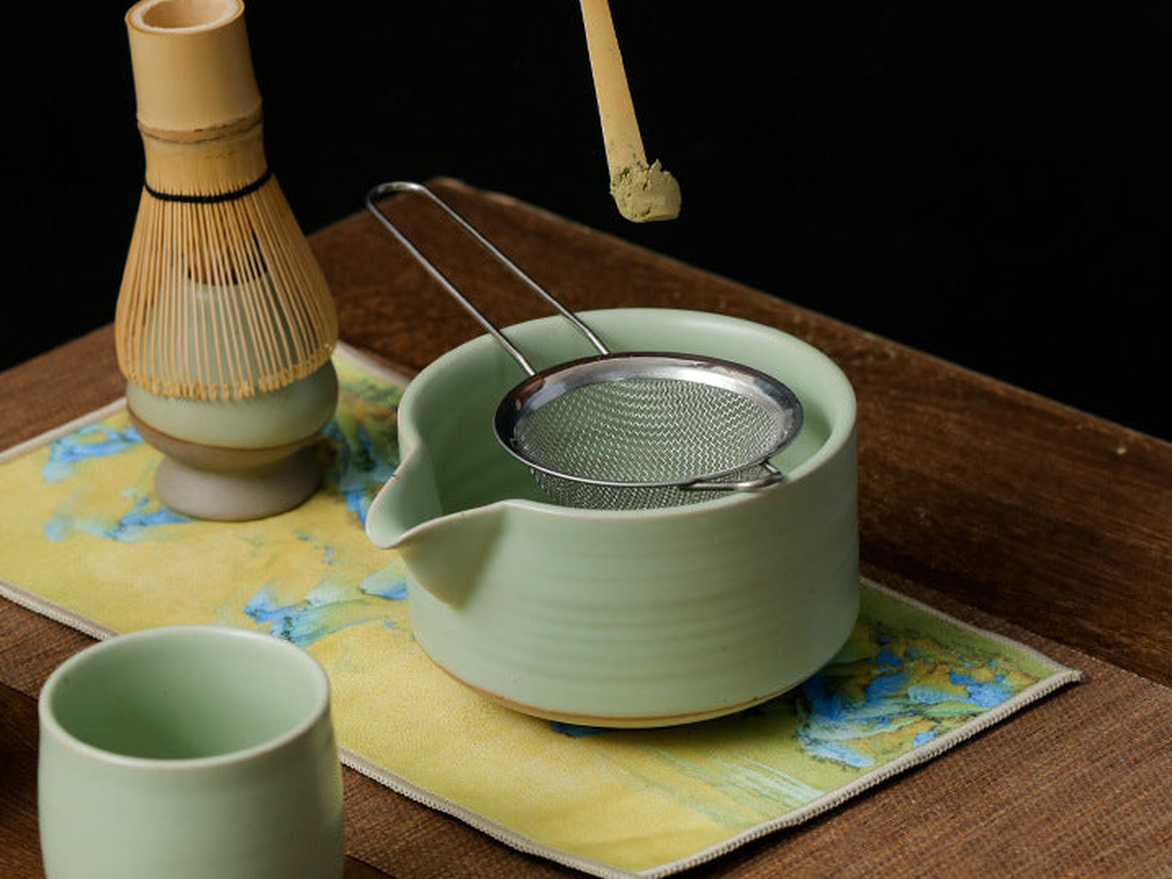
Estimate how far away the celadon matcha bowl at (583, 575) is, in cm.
126.2
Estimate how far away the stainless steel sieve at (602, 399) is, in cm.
131.7
